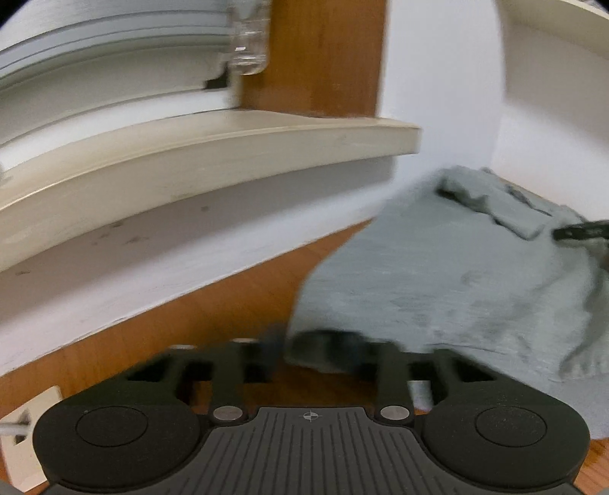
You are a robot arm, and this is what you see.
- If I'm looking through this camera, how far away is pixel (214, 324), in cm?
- 17.7 cm
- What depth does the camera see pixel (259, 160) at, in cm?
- 14.4 cm
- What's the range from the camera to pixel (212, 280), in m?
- 0.210 m
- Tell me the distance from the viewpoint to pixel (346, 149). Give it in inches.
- 7.3 in
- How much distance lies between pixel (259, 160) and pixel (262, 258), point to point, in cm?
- 10.6 cm
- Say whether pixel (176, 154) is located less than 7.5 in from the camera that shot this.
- Yes
